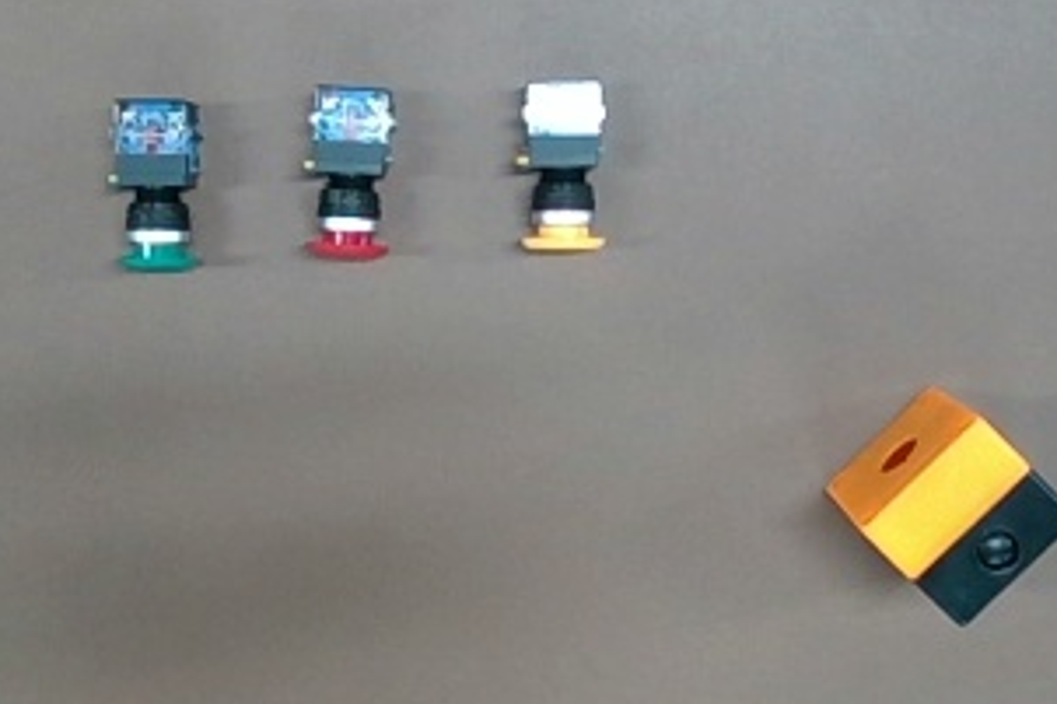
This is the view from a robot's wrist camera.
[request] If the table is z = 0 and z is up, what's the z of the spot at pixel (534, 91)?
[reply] 20 mm.
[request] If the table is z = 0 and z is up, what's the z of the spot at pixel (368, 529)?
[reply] 0 mm.
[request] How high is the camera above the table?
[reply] 650 mm.
